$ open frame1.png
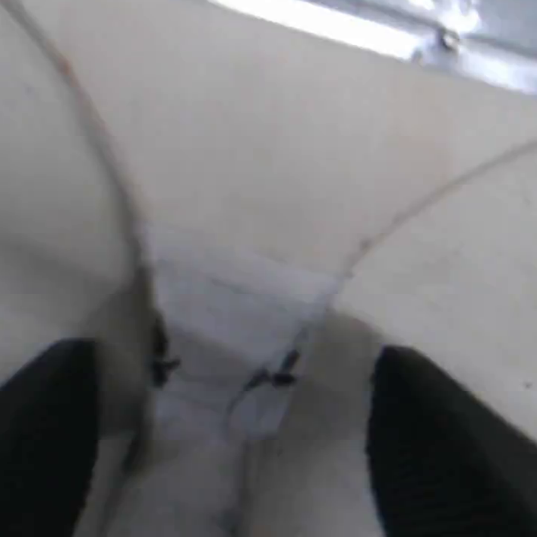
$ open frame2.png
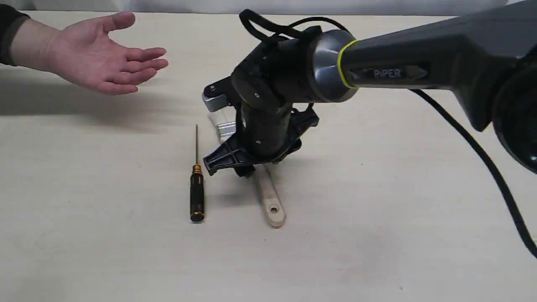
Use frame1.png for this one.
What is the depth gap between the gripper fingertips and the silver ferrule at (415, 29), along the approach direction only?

2.0 centimetres.

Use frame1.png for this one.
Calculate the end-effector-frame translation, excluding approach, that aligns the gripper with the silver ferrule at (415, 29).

3.1 centimetres right, 6.1 centimetres up.

